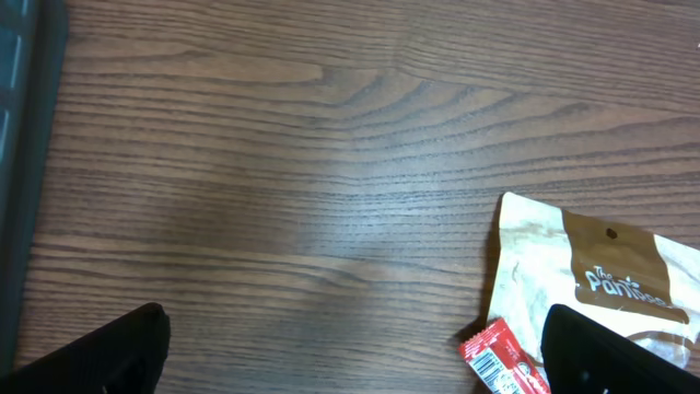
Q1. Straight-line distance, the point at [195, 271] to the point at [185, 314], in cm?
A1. 2.6 centimeters.

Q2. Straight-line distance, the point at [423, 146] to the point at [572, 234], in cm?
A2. 11.1 centimeters.

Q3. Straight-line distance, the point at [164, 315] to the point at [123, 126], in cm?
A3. 17.0 centimeters.

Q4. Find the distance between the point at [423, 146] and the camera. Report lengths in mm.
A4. 234 millimeters.

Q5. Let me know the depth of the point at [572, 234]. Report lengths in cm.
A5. 22.7 centimeters.

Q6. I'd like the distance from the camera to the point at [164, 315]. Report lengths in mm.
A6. 93 millimeters.

